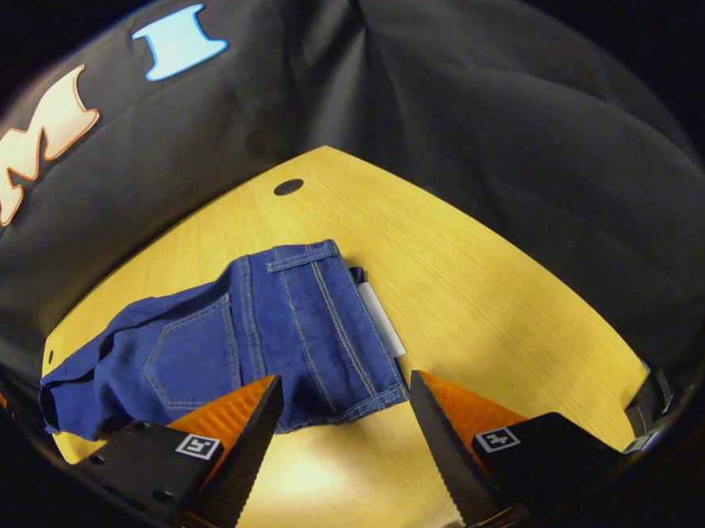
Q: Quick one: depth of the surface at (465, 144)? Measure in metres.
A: 0.595 metres
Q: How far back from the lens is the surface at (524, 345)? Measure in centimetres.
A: 16.2 centimetres
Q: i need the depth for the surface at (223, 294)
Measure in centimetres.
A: 23.8 centimetres
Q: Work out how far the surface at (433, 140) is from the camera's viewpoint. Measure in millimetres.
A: 676 millimetres
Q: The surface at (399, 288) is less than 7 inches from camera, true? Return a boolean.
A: false
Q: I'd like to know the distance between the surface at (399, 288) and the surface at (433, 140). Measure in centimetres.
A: 66.6 centimetres
